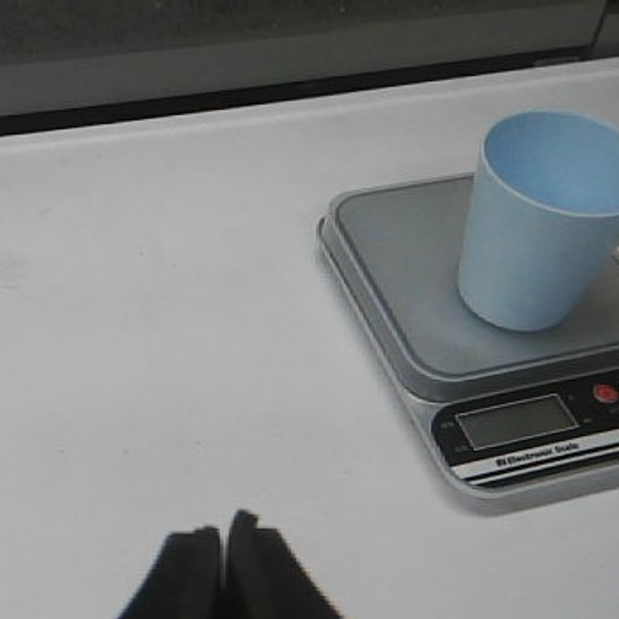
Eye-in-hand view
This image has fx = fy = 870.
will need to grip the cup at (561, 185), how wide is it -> 2.7 inches
